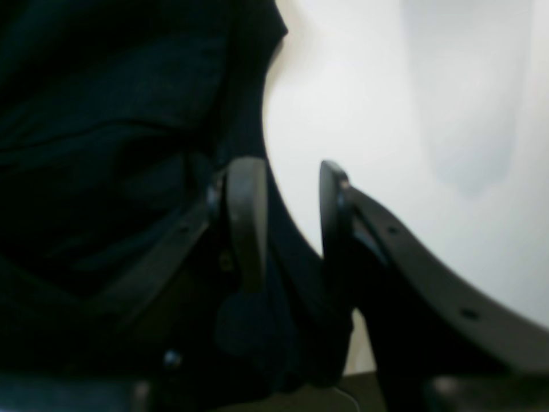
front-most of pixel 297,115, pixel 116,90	pixel 116,90
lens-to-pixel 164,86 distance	15.1 centimetres
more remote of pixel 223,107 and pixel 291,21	pixel 291,21
